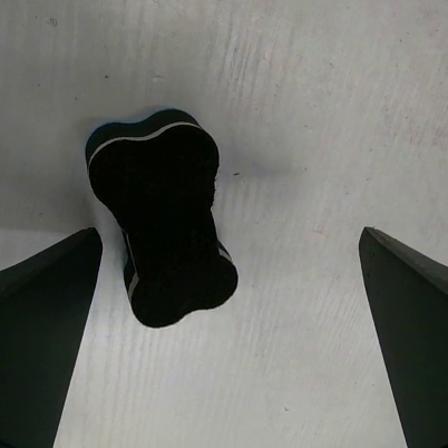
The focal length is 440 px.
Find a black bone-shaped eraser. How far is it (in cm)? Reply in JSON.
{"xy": [164, 217], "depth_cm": 13.8}
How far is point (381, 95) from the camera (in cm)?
17.0
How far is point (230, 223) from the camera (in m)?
0.170
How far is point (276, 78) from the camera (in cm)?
15.2
